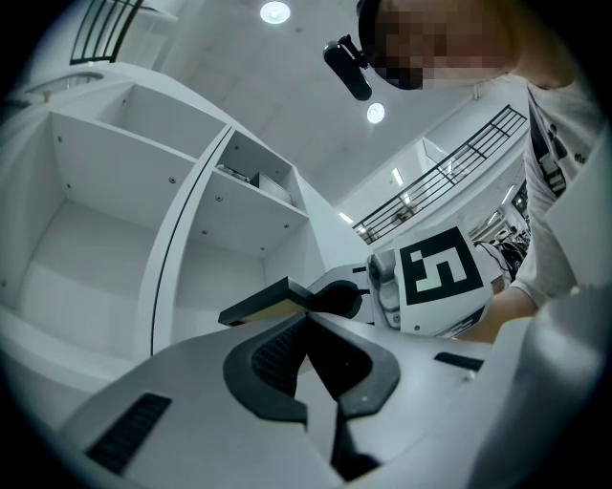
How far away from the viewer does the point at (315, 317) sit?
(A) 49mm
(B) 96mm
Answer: (B)
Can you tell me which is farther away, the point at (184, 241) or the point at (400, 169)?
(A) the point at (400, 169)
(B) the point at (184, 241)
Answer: (A)
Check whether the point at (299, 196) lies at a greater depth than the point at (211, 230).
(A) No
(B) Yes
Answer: (B)
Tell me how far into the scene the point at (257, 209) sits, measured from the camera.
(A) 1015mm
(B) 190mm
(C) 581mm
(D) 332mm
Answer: (D)
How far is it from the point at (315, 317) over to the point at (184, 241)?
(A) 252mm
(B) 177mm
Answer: (B)
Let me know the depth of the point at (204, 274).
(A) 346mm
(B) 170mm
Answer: (A)
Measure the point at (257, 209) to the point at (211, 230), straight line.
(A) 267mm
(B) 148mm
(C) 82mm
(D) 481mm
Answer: (B)
